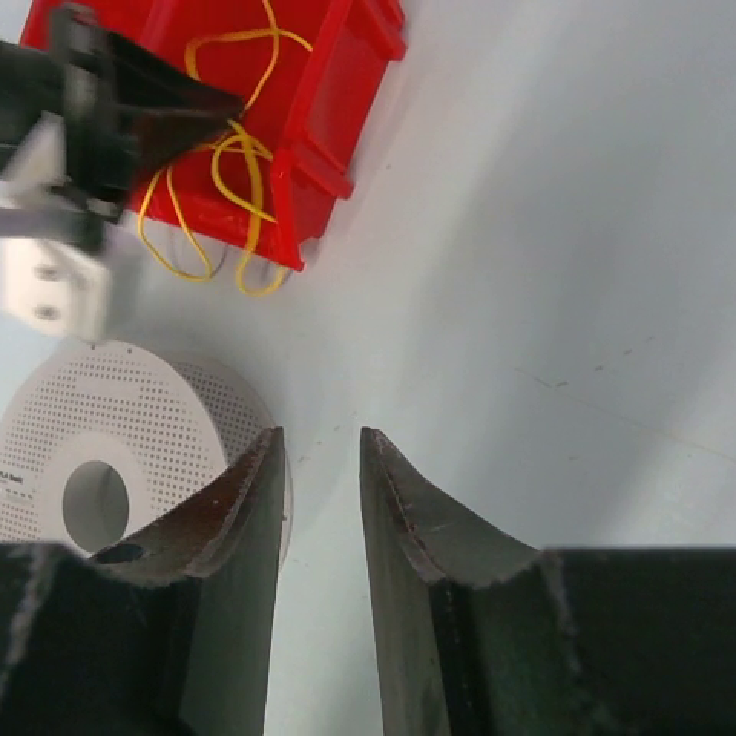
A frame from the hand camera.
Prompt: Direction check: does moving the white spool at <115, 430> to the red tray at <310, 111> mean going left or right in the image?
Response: Right.

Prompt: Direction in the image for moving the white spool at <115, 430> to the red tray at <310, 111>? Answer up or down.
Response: Up.

